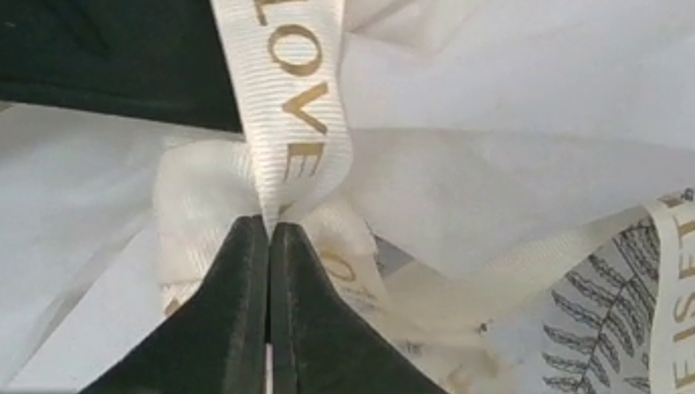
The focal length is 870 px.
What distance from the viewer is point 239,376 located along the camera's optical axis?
84mm

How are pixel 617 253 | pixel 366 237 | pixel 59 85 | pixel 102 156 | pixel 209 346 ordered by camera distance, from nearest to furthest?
1. pixel 209 346
2. pixel 59 85
3. pixel 366 237
4. pixel 102 156
5. pixel 617 253

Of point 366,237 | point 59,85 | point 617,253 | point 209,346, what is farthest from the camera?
point 617,253

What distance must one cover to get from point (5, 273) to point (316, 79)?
11.8 cm

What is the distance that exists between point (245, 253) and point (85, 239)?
0.10 metres

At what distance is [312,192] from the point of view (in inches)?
6.02

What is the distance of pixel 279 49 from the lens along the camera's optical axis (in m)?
0.15

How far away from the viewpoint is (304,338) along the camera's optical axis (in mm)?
94

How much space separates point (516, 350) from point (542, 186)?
0.311 feet

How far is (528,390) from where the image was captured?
9.70 inches

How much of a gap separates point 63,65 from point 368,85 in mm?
53

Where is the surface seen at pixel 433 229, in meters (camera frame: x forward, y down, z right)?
(0.173, 0.006, 0.016)

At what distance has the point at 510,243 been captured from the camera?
17.4 cm

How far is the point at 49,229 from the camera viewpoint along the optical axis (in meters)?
0.21

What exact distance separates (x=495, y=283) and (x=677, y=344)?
0.05m

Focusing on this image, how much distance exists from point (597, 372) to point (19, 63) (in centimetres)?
16.8

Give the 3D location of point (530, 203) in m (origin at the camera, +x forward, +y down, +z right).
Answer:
(0.166, 0.001, 0.034)

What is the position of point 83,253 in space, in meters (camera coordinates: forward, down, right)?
(0.216, 0.014, -0.066)

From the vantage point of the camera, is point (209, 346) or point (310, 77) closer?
point (209, 346)

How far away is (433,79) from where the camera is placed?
0.474 feet

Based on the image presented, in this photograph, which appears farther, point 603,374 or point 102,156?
point 603,374

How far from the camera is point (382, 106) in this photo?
14.9 centimetres

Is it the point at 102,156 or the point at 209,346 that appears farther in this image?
the point at 102,156
